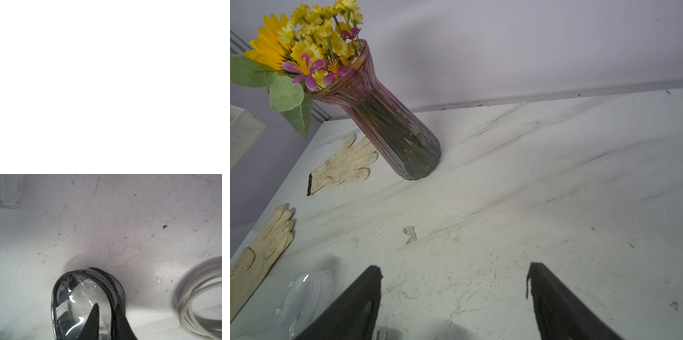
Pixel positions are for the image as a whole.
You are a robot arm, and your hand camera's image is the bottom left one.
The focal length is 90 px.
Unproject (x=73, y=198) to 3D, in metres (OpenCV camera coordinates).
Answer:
(-0.034, -0.051, 0.085)

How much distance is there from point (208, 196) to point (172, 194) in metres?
0.024

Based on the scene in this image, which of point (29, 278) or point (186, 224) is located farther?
point (29, 278)

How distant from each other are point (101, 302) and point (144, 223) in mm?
94

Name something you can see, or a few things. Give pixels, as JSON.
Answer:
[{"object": "black-rimmed clear case", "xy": [83, 300]}]

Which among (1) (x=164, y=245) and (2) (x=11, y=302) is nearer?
(1) (x=164, y=245)

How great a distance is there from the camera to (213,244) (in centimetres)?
7.6

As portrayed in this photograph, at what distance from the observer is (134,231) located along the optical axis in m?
0.084

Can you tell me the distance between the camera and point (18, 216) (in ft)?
0.329

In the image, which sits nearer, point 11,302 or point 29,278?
point 29,278

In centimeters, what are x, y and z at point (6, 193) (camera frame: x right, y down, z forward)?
(-9.5, -5.5, 8.1)

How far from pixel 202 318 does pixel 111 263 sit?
0.343ft

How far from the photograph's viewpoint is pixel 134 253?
0.293 feet

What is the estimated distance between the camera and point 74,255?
102 millimetres

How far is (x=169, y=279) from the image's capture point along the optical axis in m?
0.091

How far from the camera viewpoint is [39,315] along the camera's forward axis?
0.146 meters

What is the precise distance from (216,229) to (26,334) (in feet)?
0.984

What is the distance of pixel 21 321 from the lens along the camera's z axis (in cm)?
16.0
